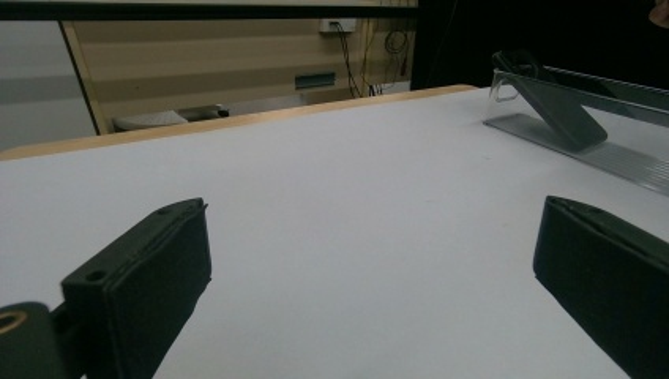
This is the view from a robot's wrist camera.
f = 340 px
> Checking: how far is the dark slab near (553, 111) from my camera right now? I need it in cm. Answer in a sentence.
Along the camera's viewing axis, the dark slab near (553, 111) is 38.9 cm out.
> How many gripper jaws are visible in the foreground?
Two jaws.
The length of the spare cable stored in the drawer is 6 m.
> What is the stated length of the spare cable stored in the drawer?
The stated length of the spare cable is 6 m.
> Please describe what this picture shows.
The picture shows two dark gripper jaws above a white tabletop with a wooden edge, with a clear plastic container holding a dark object at the upper right and cables on a wall in the background.
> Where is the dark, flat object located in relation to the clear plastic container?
Inside it, leaning at an angle.
